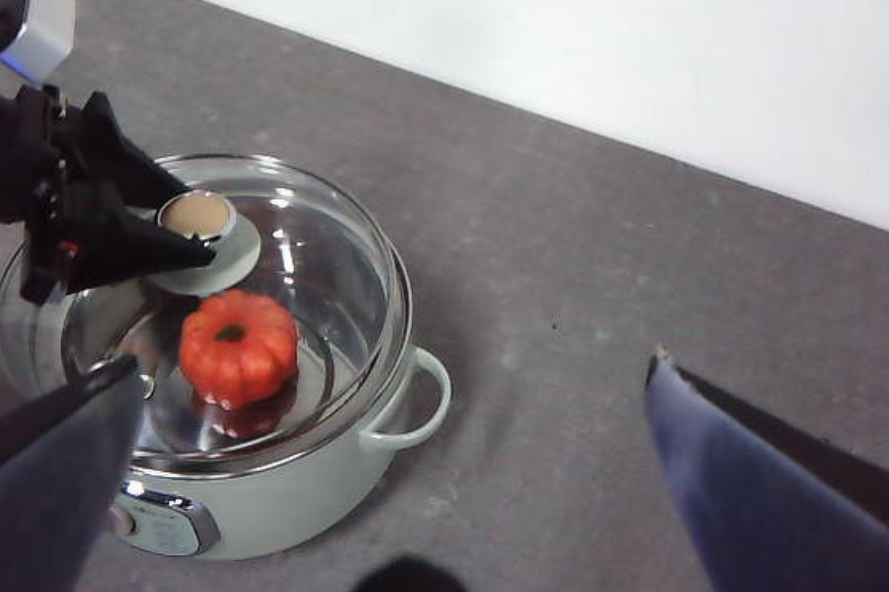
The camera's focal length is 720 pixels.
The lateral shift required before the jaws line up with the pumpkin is 10.3 centimetres to the left.
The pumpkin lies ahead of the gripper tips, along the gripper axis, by 29.8 centimetres.
